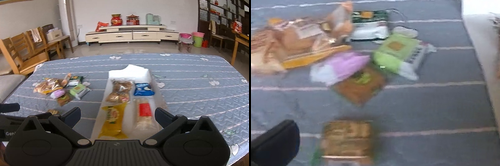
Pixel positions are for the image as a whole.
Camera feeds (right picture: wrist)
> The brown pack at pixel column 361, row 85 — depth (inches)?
Around 12.6 inches
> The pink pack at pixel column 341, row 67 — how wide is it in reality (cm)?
Around 2.7 centimetres
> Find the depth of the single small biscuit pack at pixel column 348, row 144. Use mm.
Around 258 millimetres
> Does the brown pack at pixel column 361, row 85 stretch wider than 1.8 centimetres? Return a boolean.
True
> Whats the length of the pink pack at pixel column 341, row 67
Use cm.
Around 6.6 centimetres
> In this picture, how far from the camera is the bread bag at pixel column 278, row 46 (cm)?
Around 33.8 centimetres
